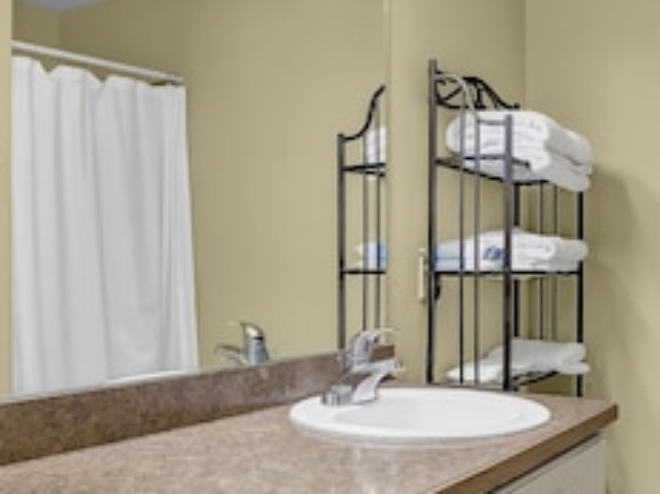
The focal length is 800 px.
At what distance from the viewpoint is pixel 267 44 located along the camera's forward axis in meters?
1.66

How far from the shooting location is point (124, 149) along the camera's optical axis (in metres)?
1.38

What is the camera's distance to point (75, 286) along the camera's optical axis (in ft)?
4.18

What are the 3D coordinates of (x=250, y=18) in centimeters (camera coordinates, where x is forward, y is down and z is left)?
(162, -46, 16)

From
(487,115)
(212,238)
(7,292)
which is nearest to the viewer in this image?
(7,292)

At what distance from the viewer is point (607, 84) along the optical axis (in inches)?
95.4

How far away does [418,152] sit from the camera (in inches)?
80.1

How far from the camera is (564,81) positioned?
2.51 m

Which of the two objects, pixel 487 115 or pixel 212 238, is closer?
pixel 212 238

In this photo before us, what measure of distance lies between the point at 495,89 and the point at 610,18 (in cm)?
42

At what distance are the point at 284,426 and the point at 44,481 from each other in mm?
453

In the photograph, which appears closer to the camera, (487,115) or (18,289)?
(18,289)

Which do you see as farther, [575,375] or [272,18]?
[575,375]

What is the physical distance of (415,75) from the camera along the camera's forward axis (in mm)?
2030

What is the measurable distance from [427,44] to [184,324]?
3.47 feet

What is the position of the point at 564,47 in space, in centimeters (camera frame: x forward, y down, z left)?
(251, -63, -75)

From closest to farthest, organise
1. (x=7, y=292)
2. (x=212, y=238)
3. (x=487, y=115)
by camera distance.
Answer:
(x=7, y=292)
(x=212, y=238)
(x=487, y=115)

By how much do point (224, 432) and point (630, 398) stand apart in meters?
1.50

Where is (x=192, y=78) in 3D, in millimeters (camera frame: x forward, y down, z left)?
(1498, -312, 252)

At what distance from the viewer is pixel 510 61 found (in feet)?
8.16

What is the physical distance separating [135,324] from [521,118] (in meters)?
1.09

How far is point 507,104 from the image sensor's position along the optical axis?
2.46m

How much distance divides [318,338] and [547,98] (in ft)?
4.10
